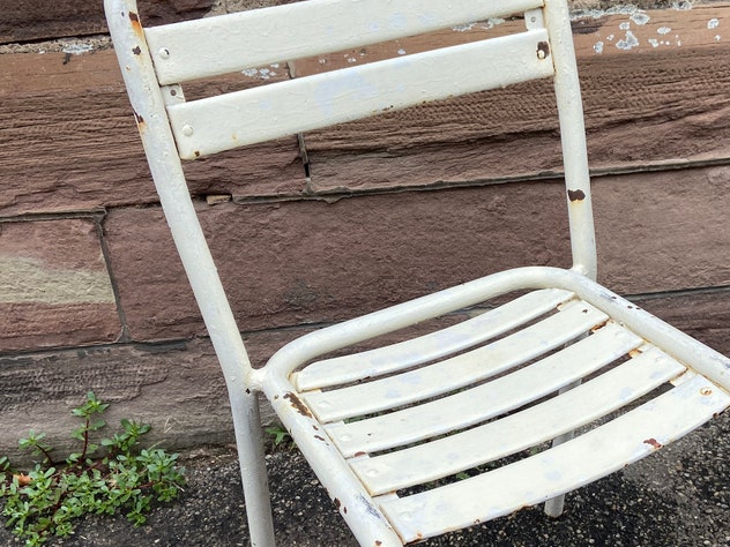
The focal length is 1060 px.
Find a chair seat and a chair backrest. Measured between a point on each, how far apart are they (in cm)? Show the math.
Chair seat: pixel (499, 410), depth ≈ 91.2 cm
Chair backrest: pixel (336, 32), depth ≈ 95.0 cm
Offset across the image ≈ 36.6 cm
Depth offset = 95.0 − 91.2 = 3.8 cm
Distance = √(offset across the image² + depth offset²) = √(36.6² + 3.8²) = 36.8 cm
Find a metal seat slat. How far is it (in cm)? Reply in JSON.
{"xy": [557, 464], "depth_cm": 83.4}
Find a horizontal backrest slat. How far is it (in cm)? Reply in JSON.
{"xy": [341, 23], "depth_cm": 94.9}
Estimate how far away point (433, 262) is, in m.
1.32
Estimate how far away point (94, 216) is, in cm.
124.4
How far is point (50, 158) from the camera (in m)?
1.20
